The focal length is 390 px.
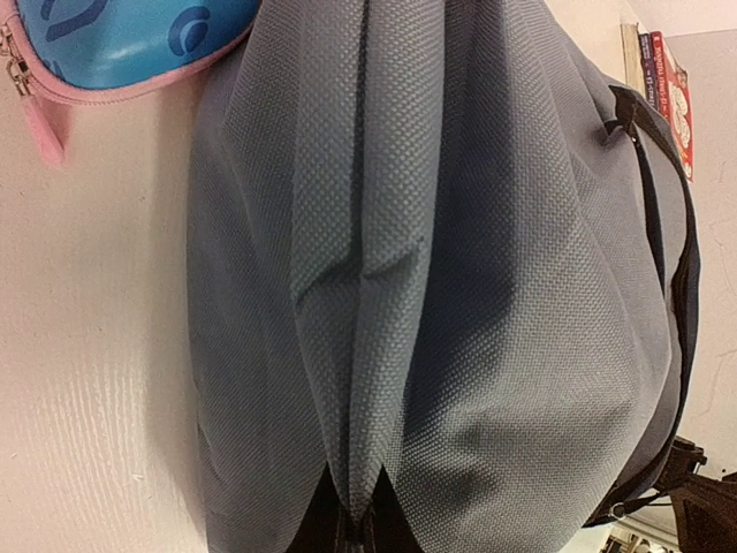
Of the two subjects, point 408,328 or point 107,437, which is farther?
point 107,437

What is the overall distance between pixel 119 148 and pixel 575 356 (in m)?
0.175

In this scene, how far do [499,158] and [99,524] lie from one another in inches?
8.71

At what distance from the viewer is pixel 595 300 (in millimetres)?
95

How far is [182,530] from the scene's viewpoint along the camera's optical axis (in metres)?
0.156

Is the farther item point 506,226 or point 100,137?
point 100,137

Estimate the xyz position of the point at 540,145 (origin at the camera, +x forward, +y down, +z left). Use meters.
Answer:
(0.085, -0.030, -0.044)

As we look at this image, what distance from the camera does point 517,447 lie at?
9.2cm

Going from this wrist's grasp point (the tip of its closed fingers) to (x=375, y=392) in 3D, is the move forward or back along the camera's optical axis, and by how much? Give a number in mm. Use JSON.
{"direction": "back", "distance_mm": 25}

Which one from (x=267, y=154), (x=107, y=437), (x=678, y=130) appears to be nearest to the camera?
(x=267, y=154)

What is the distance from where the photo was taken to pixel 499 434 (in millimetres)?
89

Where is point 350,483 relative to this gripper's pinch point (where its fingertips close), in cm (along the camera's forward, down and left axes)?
(-2.5, -1.0, 0.2)

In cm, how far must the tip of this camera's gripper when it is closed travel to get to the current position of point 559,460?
5.9

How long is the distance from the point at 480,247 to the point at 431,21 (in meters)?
0.051

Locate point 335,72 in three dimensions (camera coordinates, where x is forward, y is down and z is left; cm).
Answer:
(6.9, -3.8, 0.4)

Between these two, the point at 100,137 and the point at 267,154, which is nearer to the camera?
the point at 267,154

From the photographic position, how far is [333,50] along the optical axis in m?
0.068

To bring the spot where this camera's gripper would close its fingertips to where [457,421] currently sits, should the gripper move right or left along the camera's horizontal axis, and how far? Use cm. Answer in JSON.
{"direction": "right", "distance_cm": 2.2}

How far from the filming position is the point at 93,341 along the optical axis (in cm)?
13.2

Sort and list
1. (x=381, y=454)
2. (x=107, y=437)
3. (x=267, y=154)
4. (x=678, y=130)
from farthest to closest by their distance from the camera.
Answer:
(x=678, y=130)
(x=107, y=437)
(x=267, y=154)
(x=381, y=454)

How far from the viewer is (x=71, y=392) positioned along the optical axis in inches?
5.01

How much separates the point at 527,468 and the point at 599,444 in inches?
1.15

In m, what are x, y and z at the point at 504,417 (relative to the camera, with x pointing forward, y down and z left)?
(0.089, 0.037, -0.037)

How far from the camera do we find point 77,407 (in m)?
0.128

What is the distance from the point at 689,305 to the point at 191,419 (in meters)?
0.388

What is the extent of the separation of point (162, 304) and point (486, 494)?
0.450ft

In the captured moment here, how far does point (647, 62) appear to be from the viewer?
39.2 cm
